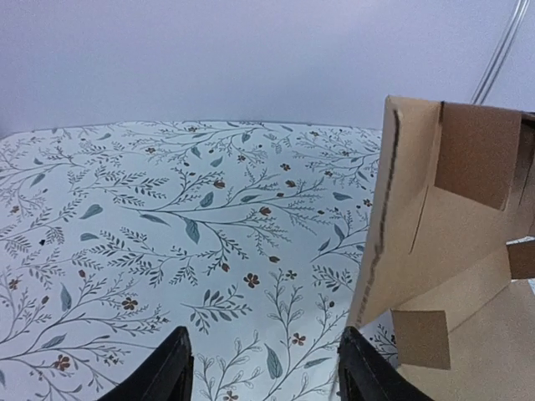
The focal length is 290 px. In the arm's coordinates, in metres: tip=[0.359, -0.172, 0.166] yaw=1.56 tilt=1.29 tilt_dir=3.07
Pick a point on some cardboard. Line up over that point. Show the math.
Cardboard: pixel (456, 185)
Spot straight below the gripper: (224, 398)
Offset right in the image ≈ 0.121 m
Offset up in the image ≈ 0.089 m
Image right, in the arm's axes = (cos(yaw), sin(yaw)) = (cos(1.56), sin(1.56)) = (0.011, 1.000)
Image up, in the arm's axes = (-sin(yaw), cos(yaw)) = (-1.000, 0.011)
Move = offset right × image right + offset up × image up = 0.121 × (0.011, 1.000) + 0.089 × (-1.000, 0.011) = (-0.088, 0.122) m
New position = tip + move = (0.359, -0.172) + (-0.088, 0.122) = (0.271, -0.050) m
Length of the move = √((-0.088)² + 0.122²) = 0.150 m
Lined up to begin with (within 0.02 m)? 0.150 ≥ 0.02, so no
